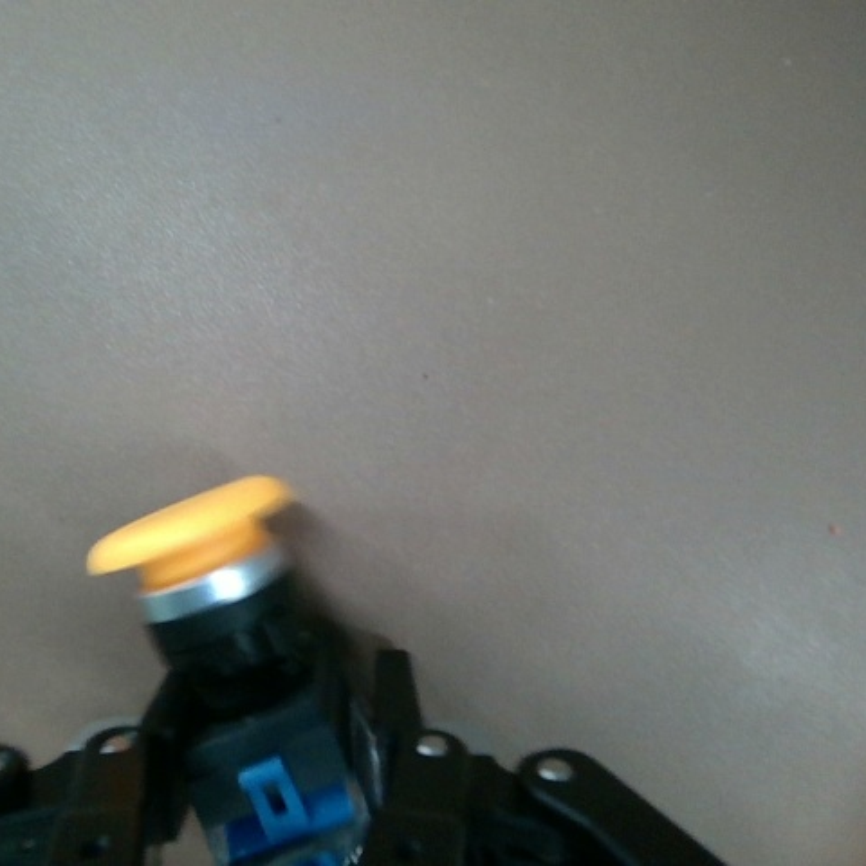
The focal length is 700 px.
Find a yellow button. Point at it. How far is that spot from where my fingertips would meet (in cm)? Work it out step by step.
Where the fingertips would meet: at (297, 690), depth: about 16.4 cm
Yellow button: at (208, 531), depth: about 12.5 cm
Ahead = object depth - fingertip depth = 12.5 - 16.4 = -3.9 cm
Right of the fingertips: about -1.3 cm
Down from the fingertips: about -4.3 cm
Distance = sqrt(ahead^2 + right^2 + down^2) = sqrt((-3.9)^2 + (-1.3)^2 + (-4.3)^2) = 5.9 cm
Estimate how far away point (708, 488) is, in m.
0.16
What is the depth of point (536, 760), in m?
0.11
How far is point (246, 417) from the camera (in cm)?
16.0
